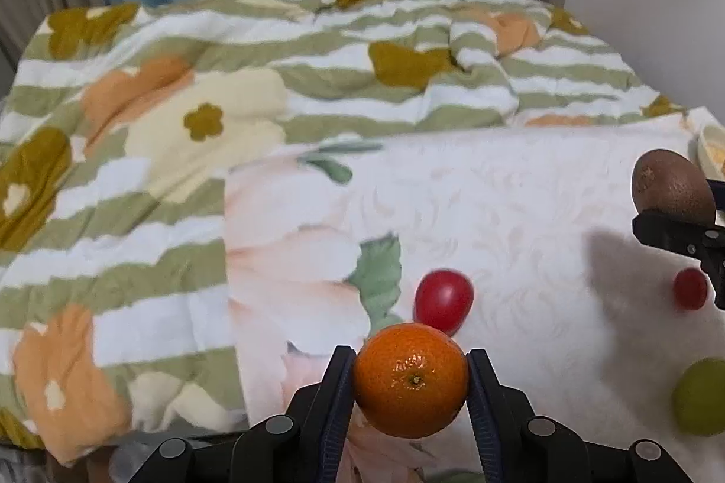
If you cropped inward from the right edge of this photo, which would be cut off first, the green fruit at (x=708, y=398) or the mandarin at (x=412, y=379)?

the green fruit

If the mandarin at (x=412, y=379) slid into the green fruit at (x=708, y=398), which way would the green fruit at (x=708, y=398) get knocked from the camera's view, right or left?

right

